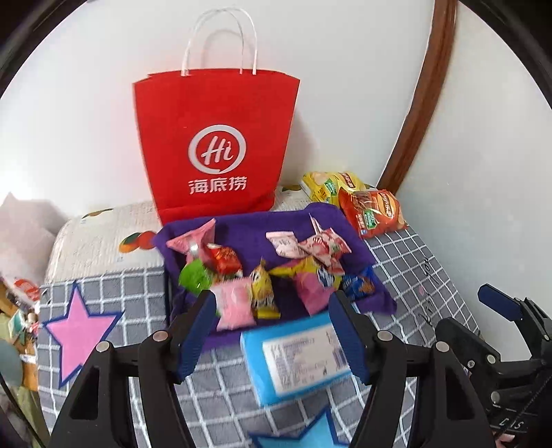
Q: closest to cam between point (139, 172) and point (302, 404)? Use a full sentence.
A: When point (139, 172) and point (302, 404) are compared by distance to the camera, the closer is point (302, 404).
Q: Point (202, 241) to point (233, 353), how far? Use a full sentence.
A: The distance of point (202, 241) from point (233, 353) is about 16.2 cm.
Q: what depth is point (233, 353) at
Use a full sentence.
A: Point (233, 353) has a depth from the camera of 25.1 cm.
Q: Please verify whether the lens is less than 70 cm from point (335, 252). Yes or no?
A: Yes
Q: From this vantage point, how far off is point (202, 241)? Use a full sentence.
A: Along the camera's viewing axis, point (202, 241) is 29.3 cm out.
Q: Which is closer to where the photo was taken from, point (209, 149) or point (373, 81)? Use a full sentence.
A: In the comparison between point (209, 149) and point (373, 81), the closer to the camera is point (209, 149).
